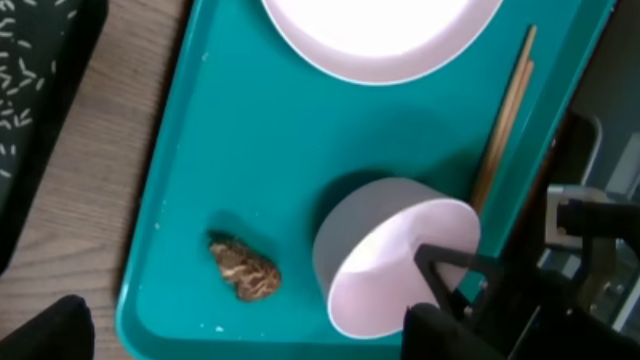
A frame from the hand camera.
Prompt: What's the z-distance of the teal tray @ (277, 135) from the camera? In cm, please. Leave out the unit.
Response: 34.2

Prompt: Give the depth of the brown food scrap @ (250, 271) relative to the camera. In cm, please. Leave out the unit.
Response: 33.9

